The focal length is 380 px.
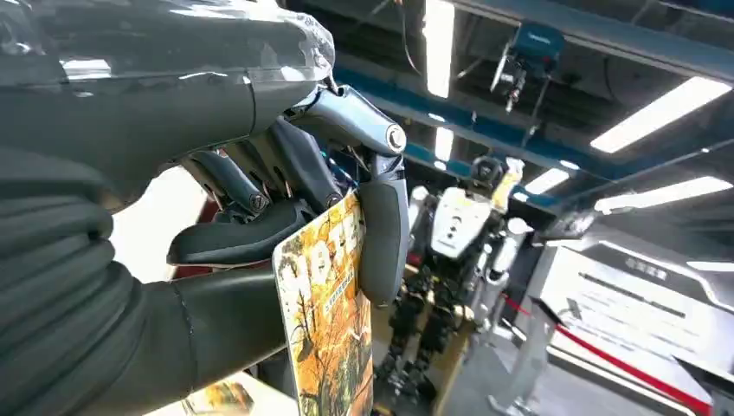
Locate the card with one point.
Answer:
(328, 328)

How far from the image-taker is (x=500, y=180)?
7.954 ft
